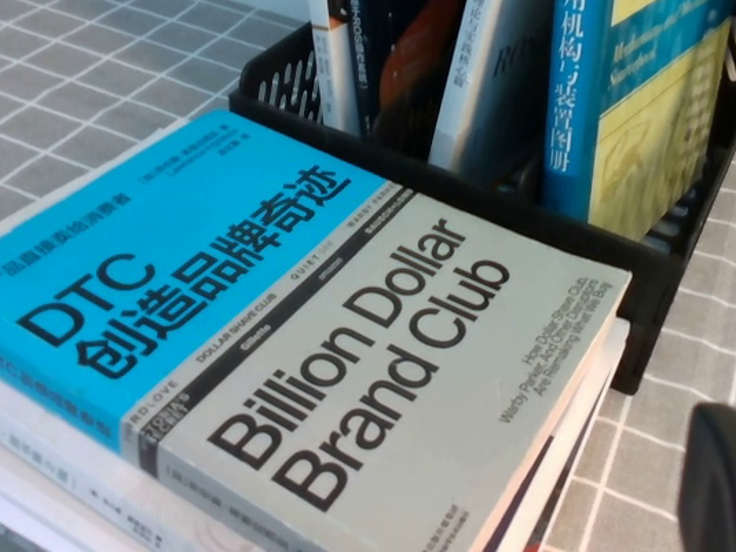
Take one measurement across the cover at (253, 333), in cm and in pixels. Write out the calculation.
Physical size ≈ 23.6 cm
Endpoints: (9, 234), (540, 449)
Apparent size = √((540 − 9)² + (449 − 234)²) = 573 px
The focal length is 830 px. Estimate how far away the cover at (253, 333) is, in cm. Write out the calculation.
Distance from the camera = focal length × physical size / apparent size = 830 × 23.6 / 573 = 34.2 cm
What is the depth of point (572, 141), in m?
0.397
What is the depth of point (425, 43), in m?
0.521
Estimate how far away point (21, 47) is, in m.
0.634
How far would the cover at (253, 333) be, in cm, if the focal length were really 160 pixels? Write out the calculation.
Distance from the camera = focal length × physical size / apparent size = 160 × 23.6 / 573 = 6.6 cm
